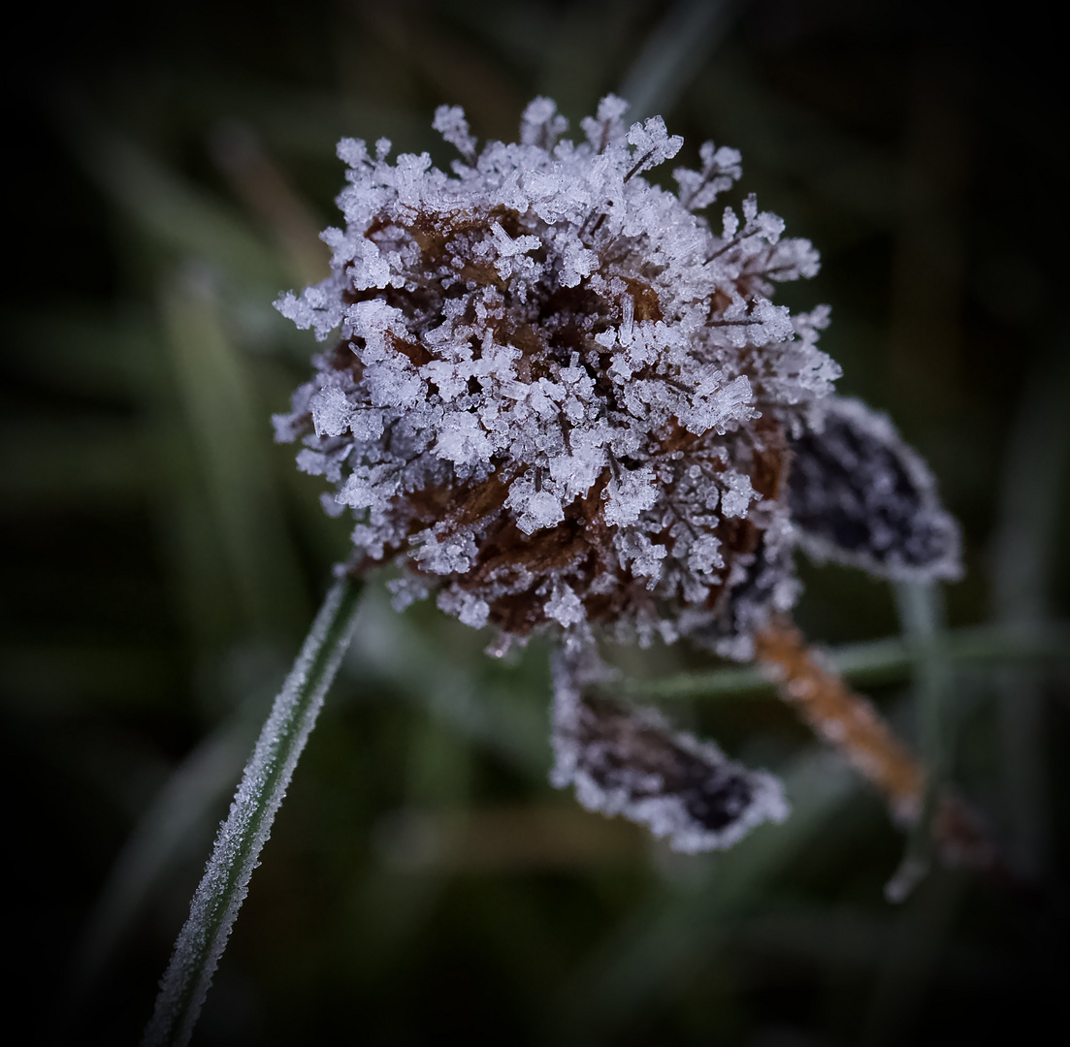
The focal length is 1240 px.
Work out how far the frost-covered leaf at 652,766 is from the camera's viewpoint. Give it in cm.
I'd estimate 4.0 centimeters.
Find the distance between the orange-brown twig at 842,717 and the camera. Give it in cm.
I'd estimate 4.4 centimeters.
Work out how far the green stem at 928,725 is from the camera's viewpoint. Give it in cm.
Close to 5.2 centimeters.
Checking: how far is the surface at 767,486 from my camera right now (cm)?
3.7 centimeters or so.
